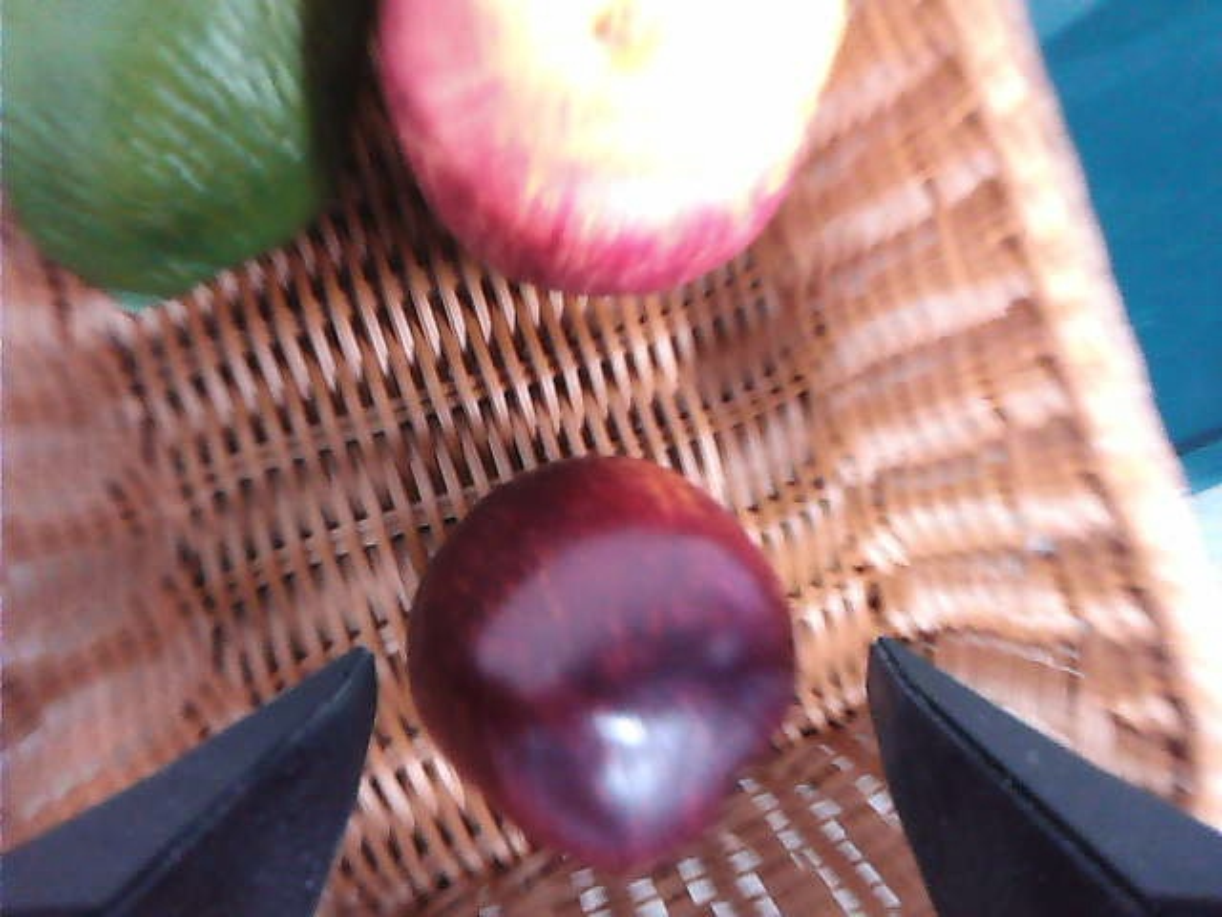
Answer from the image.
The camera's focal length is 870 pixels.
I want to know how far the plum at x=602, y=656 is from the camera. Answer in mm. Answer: 120mm
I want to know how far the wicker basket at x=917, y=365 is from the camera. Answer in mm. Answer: 164mm
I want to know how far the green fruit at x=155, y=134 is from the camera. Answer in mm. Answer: 127mm
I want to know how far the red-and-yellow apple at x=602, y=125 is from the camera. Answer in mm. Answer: 120mm
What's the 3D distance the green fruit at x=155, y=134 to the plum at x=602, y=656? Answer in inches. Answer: 3.9in
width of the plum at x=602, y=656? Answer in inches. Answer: 2.2in
